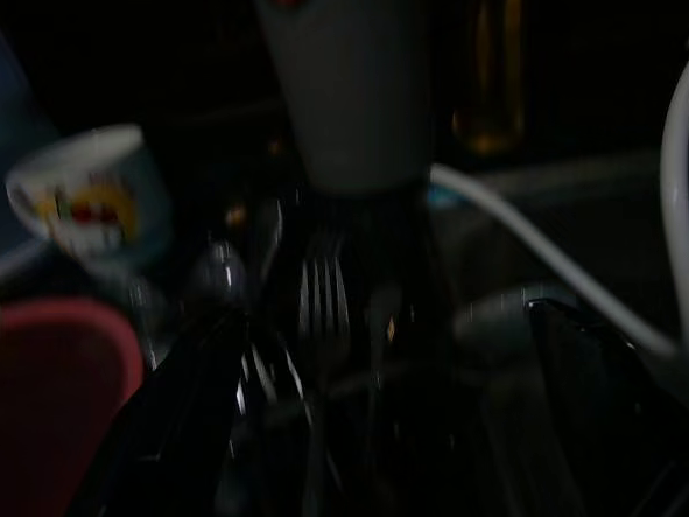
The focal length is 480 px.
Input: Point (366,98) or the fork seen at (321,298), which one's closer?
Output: the fork seen at (321,298)
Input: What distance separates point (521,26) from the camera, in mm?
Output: 347 mm
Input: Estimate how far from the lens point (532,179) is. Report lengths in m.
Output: 0.377 m
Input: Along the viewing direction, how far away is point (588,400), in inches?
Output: 3.2 in
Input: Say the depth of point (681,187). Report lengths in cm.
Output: 22.2 cm
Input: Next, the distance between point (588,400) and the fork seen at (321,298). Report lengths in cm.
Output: 16.4 cm
